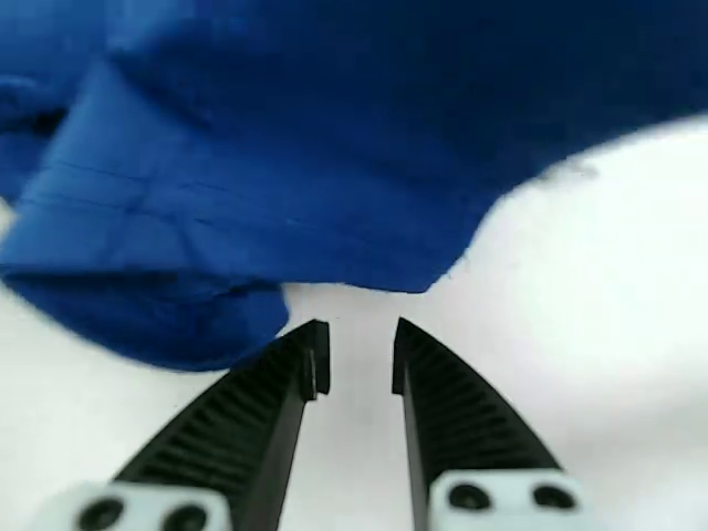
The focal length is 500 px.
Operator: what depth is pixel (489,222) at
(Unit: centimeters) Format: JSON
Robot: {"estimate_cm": 16.4}
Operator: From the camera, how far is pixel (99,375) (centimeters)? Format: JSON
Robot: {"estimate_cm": 18.3}
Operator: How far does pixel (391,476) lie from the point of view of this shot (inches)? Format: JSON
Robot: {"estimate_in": 7.8}
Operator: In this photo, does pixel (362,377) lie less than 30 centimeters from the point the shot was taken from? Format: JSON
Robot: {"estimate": true}
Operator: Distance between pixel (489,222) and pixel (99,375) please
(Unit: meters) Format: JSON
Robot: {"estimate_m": 0.149}
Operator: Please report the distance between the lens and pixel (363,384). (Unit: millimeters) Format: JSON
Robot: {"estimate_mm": 185}
